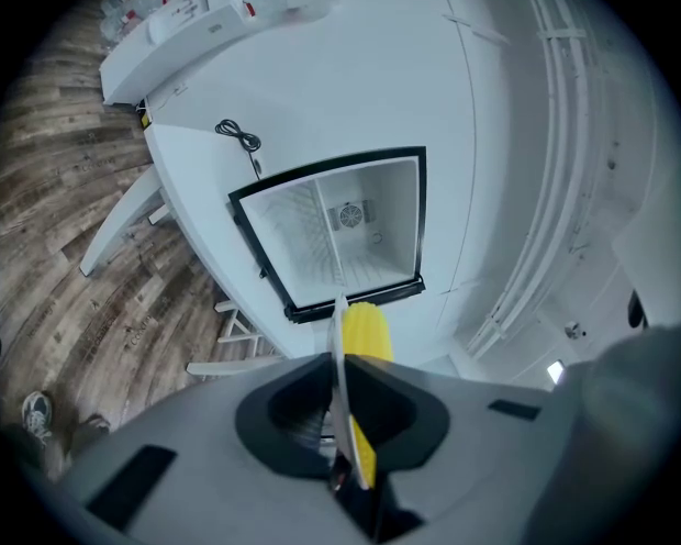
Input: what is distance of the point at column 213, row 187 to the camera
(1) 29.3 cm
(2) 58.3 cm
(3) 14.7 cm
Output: 1
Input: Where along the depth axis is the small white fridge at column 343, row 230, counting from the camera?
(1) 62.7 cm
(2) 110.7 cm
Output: 1
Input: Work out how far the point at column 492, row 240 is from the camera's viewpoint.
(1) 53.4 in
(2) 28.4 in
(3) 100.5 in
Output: 1
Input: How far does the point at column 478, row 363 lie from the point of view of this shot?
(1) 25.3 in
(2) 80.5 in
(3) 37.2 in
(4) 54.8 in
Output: 2
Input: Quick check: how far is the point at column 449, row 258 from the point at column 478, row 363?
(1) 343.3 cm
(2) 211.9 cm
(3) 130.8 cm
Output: 2
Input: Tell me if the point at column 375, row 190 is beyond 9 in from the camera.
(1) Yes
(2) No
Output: 1
